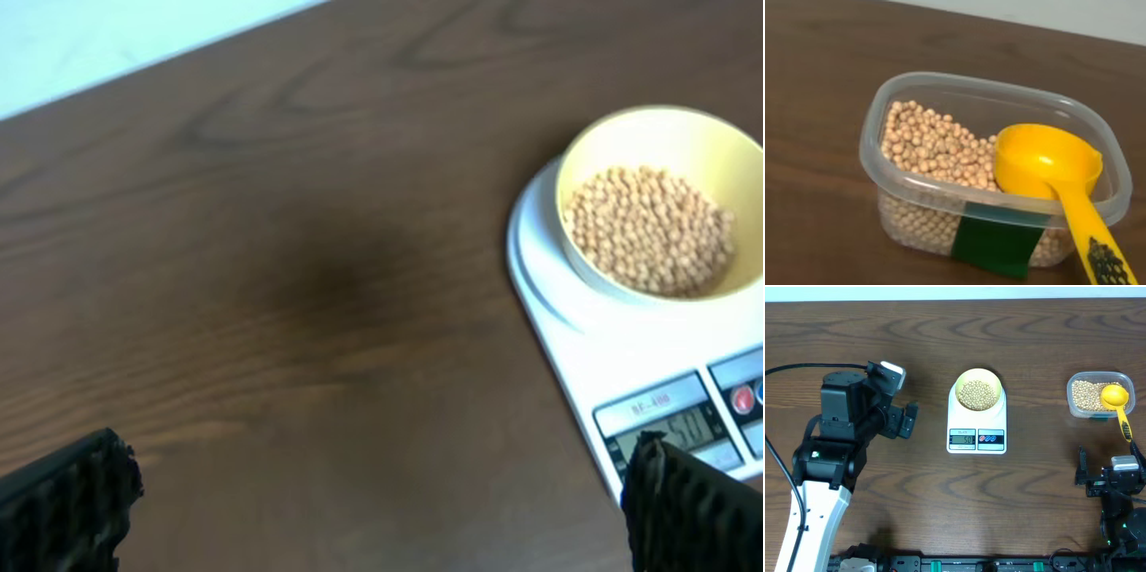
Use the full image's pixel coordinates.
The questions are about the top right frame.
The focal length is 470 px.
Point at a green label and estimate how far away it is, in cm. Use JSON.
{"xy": [993, 245], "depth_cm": 26.8}
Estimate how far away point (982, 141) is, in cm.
30.9
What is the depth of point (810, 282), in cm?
26.0
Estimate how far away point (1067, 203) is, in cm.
23.9
